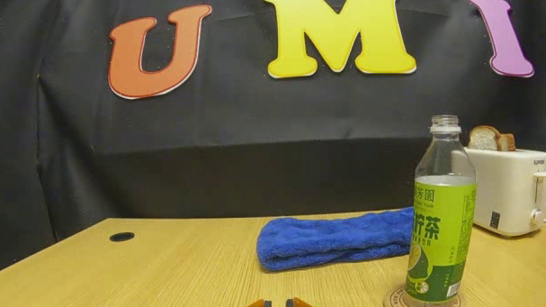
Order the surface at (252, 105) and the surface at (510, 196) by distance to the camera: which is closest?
The surface at (510, 196).
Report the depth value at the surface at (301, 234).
15.6 inches.
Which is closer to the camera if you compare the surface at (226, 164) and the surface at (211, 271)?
The surface at (211, 271).
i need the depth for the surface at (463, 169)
7.7 inches.
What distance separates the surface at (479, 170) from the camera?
16.0 inches.
